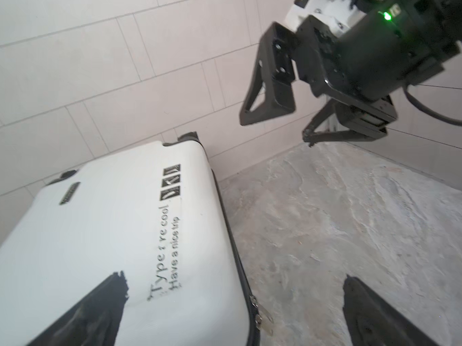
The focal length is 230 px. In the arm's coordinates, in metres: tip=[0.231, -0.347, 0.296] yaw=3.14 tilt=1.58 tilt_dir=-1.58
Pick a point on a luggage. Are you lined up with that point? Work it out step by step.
Luggage: at (116, 266)
Spot straight below the gripper: below the image
Offset right in the image: about -0.136 m
Offset up in the image: about 0.099 m
Image right, in the arm's axes = (cos(yaw), sin(yaw)) = (cos(3.14), sin(3.14)) = (-1.000, 0.002)
Image up, in the arm's axes = (-sin(yaw), cos(yaw)) = (-0.002, -1.000)
Move = offset right * image right + offset up * image up = -0.136 * (-1.000, 0.002) + 0.099 * (-0.002, -1.000) = (0.136, -0.099) m
Target = tip + move = (0.231, -0.347) + (0.136, -0.099) = (0.367, -0.446) m
Length of the move = sqrt(0.136^2 + (-0.099)^2) = 0.168 m
Lined up (within 0.02 m)? 0.168 >= 0.02, so no
